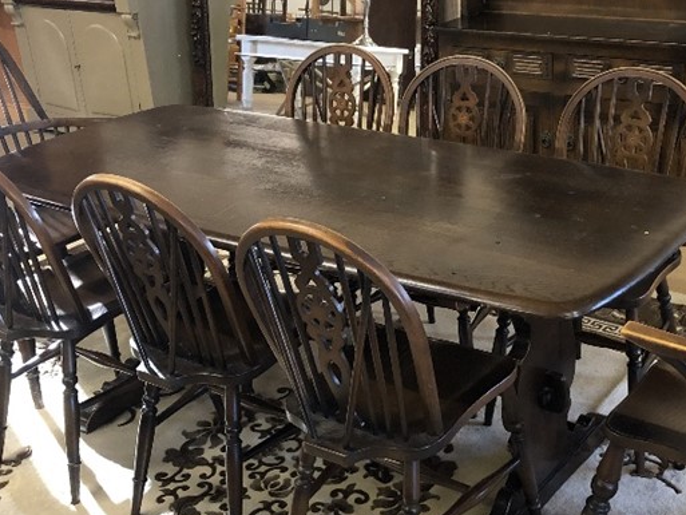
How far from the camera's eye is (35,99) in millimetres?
3197

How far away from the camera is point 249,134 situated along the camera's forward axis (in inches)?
106

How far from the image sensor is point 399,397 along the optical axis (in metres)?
1.54

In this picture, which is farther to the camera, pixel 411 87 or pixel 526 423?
pixel 411 87

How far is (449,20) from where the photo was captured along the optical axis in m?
3.95

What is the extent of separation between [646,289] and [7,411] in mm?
1667

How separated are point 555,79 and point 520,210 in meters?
1.64

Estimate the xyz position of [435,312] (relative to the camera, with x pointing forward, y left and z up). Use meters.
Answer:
(3.05, -0.31, -0.18)

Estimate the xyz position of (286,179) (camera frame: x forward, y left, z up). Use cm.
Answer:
(225, 13, 19)

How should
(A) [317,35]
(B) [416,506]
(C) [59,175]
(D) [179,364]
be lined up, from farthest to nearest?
(A) [317,35], (C) [59,175], (D) [179,364], (B) [416,506]

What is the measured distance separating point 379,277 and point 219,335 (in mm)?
637

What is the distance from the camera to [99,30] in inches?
189

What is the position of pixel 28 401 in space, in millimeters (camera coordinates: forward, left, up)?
(2696, 883, -409)

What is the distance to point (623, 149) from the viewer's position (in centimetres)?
246

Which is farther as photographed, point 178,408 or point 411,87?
point 411,87

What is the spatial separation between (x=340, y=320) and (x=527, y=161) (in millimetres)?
939

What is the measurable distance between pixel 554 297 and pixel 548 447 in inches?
23.4

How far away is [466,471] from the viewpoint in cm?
222

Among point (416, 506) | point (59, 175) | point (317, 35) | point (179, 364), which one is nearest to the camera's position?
point (416, 506)

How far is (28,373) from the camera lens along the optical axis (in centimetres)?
270

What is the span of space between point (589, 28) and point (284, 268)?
7.79 ft

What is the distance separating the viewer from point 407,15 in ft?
13.3

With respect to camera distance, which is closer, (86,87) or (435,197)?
(435,197)
